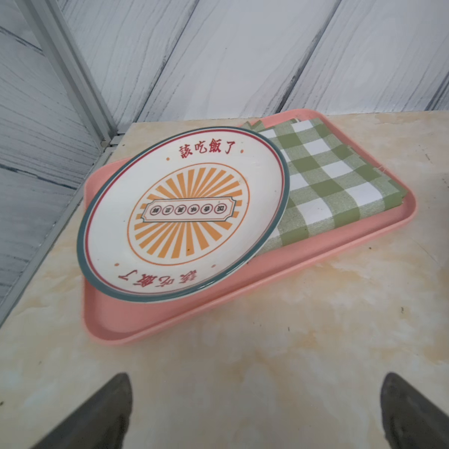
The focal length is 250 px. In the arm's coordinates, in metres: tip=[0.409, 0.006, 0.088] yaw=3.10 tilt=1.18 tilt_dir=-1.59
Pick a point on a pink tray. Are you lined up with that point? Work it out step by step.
Pink tray: at (118, 321)
Going straight down, the gripper lands at: (254, 412)
Gap right in the image ≈ -0.102 m
Gap up in the image ≈ 0.055 m
Image right, in the arm's axes = (cos(yaw), sin(yaw)) = (cos(3.10), sin(3.10)) = (-0.999, 0.042)
Image up, in the arm's axes = (-sin(yaw), cos(yaw)) = (-0.042, -0.999)
Move = gap right × image right + gap up × image up = -0.102 × (-0.999, 0.042) + 0.055 × (-0.042, -0.999) = (0.100, -0.059) m
Target = tip + move = (0.409, 0.006) + (0.100, -0.059) = (0.509, -0.053) m
Length of the move = √(0.100² + (-0.059)²) = 0.116 m
Lined up (within 0.02 m)? 0.116 ≥ 0.02, so no
